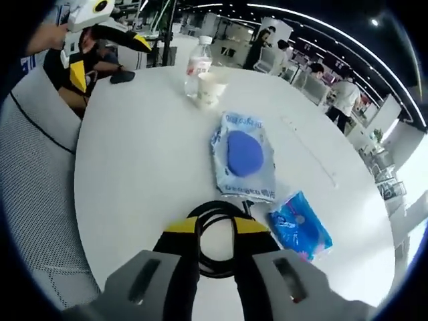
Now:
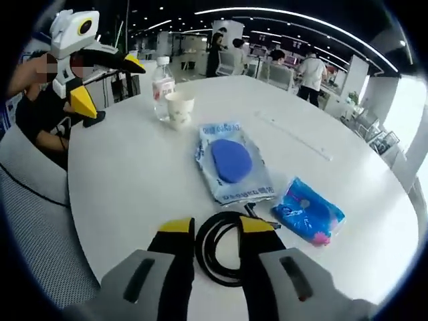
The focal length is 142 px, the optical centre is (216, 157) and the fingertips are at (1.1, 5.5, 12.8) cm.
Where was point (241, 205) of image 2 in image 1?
[240, 200]
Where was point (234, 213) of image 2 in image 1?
[230, 205]
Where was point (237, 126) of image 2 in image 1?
[259, 124]
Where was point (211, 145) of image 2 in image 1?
[229, 134]
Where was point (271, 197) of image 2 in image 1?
[270, 202]
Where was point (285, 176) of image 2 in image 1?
[290, 187]
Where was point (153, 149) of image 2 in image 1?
[173, 121]
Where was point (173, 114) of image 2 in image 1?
[201, 94]
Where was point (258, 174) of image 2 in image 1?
[265, 175]
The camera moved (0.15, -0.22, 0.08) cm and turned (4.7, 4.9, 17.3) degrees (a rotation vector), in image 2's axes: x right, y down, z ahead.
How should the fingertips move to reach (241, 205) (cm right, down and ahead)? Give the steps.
In image 1: (240, 200)
Lens distortion: small
Without the rotation = (240, 200) rotated by (-4.7, -4.9, -17.3) degrees = (242, 205)
Shift in x = 242 - 241 = 1 px, too small to triangulate
Depth ≈ 21.5 cm
Right of the camera ≈ 4.1 cm
Down from the camera ≈ 7.7 cm
Offset = (right, down, depth) - fingertips = (4.1, 7.7, 21.5) - (1.1, 5.5, 12.8) = (3.0, 2.2, 8.7) cm
If I closed now, would that point be between the fingertips? no
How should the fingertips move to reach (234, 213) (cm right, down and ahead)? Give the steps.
In image 1: (230, 205)
Lens distortion: small
Without the rotation = (230, 205) rotated by (-4.7, -4.9, -17.3) degrees = (234, 213)
Shift in x = 234 - 234 = 0 px, too small to triangulate
Depth ≈ 19.2 cm
Right of the camera ≈ 2.6 cm
Down from the camera ≈ 8.1 cm
Offset = (right, down, depth) - fingertips = (2.6, 8.1, 19.2) - (1.1, 5.5, 12.8) = (1.5, 2.6, 6.4) cm
If I closed now, would that point be between the fingertips? no
